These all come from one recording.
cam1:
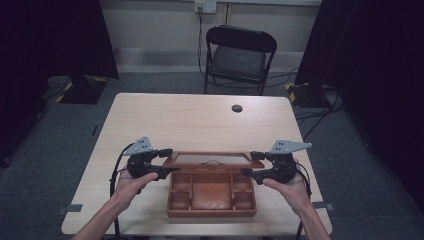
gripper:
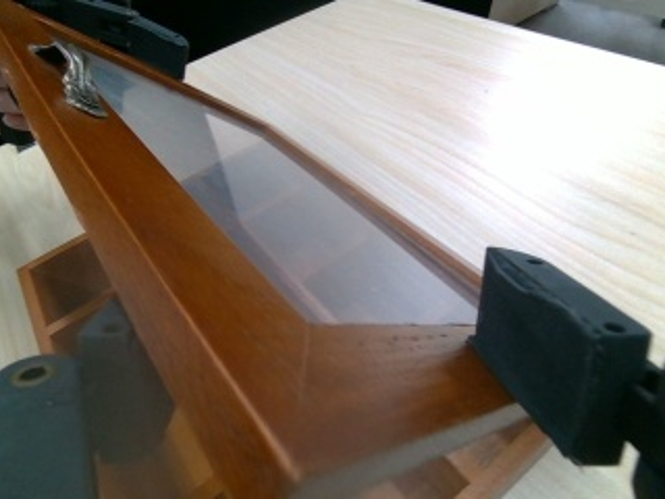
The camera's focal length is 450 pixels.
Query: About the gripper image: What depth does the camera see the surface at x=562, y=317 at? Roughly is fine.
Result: 8 cm
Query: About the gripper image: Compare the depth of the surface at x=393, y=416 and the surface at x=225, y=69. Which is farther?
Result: the surface at x=225, y=69
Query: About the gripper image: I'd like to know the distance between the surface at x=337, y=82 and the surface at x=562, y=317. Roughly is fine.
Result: 47 cm
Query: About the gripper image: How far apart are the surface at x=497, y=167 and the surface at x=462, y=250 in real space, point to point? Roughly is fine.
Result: 10 cm
